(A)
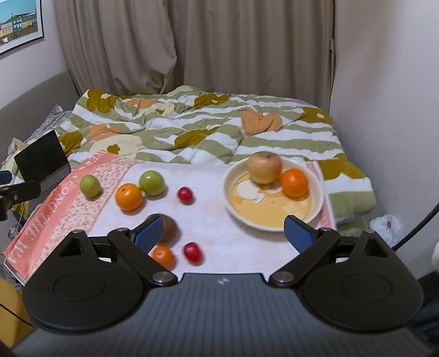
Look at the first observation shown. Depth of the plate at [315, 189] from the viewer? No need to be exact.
39 centimeters.

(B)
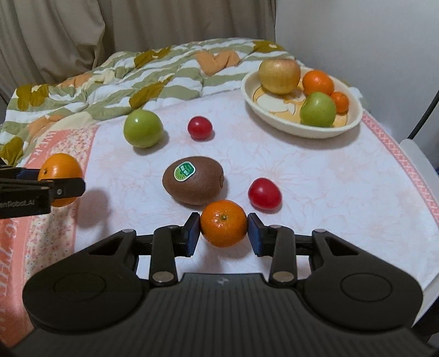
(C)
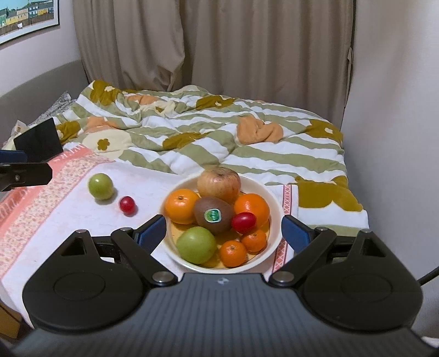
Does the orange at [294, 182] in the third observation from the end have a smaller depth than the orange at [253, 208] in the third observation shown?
Nope.

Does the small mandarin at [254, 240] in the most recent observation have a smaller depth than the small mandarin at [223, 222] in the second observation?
Nope.

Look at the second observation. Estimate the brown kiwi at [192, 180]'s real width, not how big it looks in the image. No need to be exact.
6 centimeters.

